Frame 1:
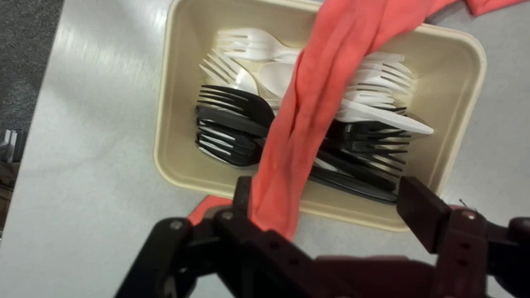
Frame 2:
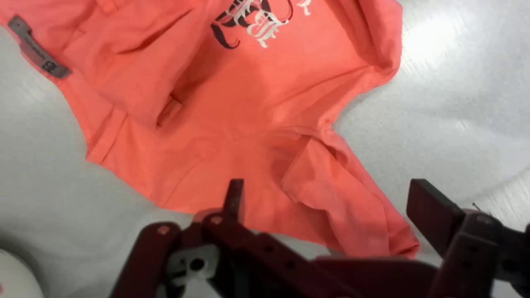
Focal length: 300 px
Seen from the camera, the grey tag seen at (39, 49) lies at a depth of 256 millimetres.
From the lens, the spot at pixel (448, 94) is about 267 millimetres away.
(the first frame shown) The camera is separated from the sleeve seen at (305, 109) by 193 millimetres.
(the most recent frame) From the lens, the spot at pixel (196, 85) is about 267 millimetres away.
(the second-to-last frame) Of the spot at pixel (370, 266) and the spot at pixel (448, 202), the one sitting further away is the spot at pixel (448, 202).
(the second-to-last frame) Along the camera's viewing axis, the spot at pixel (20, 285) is 334 millimetres out.
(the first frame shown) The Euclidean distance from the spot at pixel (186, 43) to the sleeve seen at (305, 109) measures 103 millimetres.
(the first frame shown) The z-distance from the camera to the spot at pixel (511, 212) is 296 millimetres.
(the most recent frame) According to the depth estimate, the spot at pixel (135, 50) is 255 millimetres from the camera.
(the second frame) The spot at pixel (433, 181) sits 291 millimetres from the camera.
